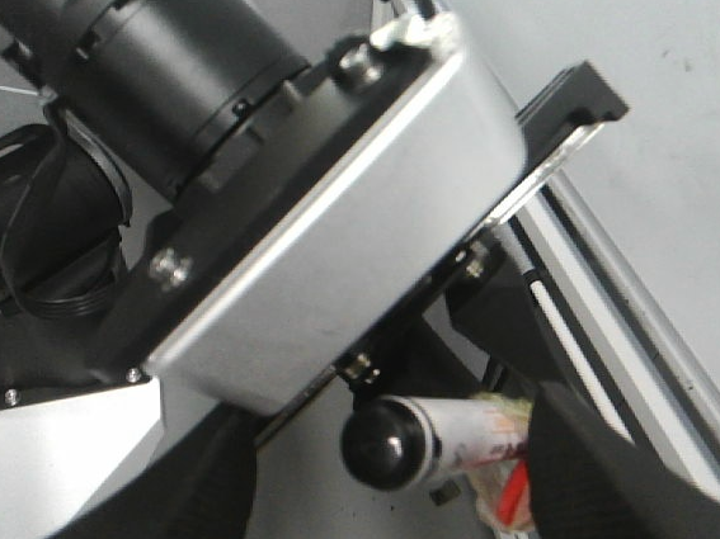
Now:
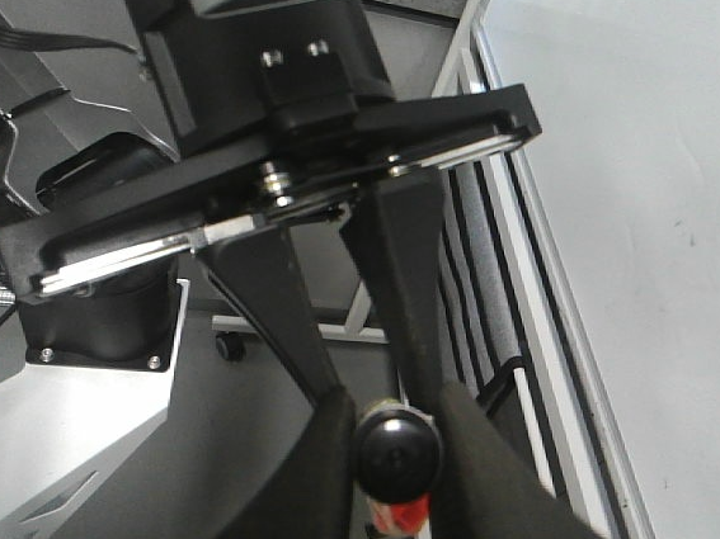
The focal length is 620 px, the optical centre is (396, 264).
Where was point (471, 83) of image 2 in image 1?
[409, 9]
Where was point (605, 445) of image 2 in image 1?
[649, 329]
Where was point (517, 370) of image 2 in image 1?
[534, 285]
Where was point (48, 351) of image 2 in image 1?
[13, 393]
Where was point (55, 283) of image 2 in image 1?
moved
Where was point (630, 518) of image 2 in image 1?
[699, 399]
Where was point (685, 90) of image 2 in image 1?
out of view
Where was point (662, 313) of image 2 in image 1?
[674, 162]
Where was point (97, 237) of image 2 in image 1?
moved
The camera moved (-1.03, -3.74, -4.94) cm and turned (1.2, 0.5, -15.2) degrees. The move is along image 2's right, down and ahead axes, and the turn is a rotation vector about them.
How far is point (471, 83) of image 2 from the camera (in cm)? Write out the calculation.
Match in image 1: (409, 9)
Lens distortion: small
Without the rotation = (409, 9) rotated by (-1.2, -0.5, 15.2) degrees = (468, 36)
Disparity in y = 36 − 83 = -47 px
Pixels from centre = 36 − 264 = -228 px
Depth = (focal length × move down − pixels from centre × move ahead) / disparity = (620 × (-3.74) − (-228) × (-4.94)) / (-47) = (-2318.8 − 1126.32) / (-47) = -3445.12 / (-47) = 73.3 cm
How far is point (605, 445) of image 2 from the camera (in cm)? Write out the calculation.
Match in image 1: (649, 329)
Lens distortion: small
Without the rotation = (649, 329) rotated by (-1.2, -0.5, 15.2) degrees = (616, 405)
Disparity in y = 405 − 445 = -40 px
Pixels from centre = 405 − 264 = 141 px
Depth = (focal length × move down − pixels from centre × move ahead) / disparity = (620 × (-3.74) − 141 × (-4.94)) / (-40) = (-2318.8 − (-696.54)) / (-40) = -1622.26 / (-40) = 40.6 cm
